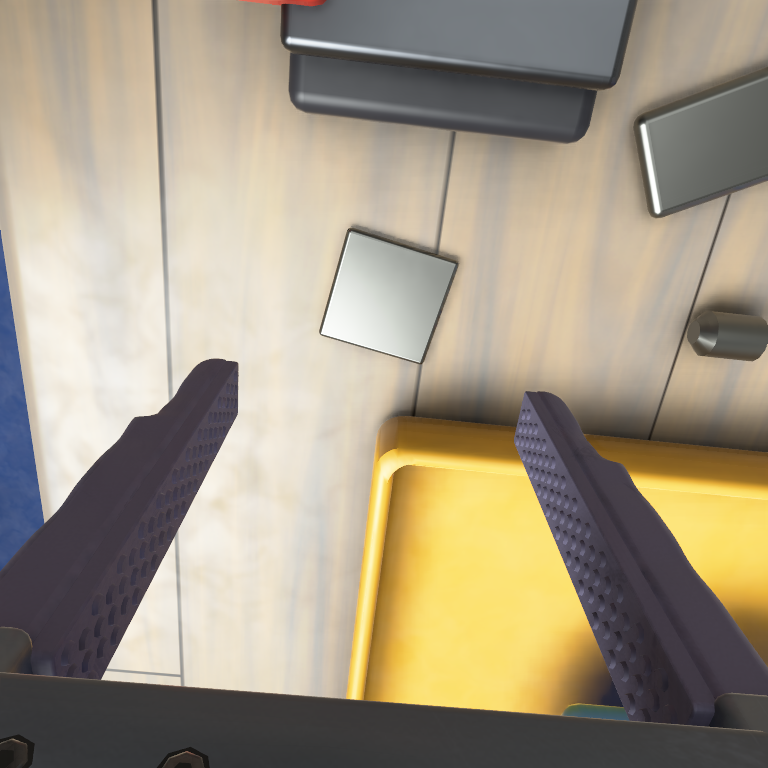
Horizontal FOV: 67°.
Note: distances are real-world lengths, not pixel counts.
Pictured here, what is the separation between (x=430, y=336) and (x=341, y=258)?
6.3 cm

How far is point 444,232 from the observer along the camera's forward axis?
0.971 feet

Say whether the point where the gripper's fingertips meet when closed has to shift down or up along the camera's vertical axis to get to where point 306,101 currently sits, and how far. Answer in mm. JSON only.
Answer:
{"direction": "up", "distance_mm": 123}

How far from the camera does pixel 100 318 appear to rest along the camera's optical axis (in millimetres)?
316

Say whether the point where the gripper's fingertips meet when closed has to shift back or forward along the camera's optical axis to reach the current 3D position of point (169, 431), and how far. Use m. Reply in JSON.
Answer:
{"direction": "back", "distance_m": 0.046}

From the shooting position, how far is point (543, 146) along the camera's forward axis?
11.01 inches

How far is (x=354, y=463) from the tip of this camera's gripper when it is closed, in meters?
0.188

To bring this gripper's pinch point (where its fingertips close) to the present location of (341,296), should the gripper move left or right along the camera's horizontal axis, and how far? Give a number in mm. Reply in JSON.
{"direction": "left", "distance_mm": 21}

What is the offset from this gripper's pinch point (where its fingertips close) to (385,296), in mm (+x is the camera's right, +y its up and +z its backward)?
(2, 51, -136)

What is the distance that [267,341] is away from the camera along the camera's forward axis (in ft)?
1.050

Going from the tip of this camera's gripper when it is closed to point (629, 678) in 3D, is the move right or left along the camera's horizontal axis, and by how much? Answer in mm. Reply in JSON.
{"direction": "right", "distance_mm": 40}

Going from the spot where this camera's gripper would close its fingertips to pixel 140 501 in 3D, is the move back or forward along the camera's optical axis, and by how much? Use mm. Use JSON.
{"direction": "back", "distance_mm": 67}

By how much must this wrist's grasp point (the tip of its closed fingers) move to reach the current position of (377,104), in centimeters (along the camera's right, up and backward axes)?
(-0.2, 12.1, -7.4)

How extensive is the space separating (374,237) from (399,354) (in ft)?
0.210

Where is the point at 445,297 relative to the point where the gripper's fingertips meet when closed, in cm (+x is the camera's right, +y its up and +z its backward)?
(3.3, 5.1, -13.7)

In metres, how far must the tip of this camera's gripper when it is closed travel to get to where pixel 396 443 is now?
0.137

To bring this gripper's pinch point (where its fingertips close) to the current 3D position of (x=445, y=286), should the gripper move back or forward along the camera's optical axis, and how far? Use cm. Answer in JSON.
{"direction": "forward", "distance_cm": 13.4}

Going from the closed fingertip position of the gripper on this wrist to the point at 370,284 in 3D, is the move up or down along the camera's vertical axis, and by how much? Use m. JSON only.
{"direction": "up", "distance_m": 0.057}

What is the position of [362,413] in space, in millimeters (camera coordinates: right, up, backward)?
(-12, -17, -337)

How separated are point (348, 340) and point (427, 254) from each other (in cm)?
6.2
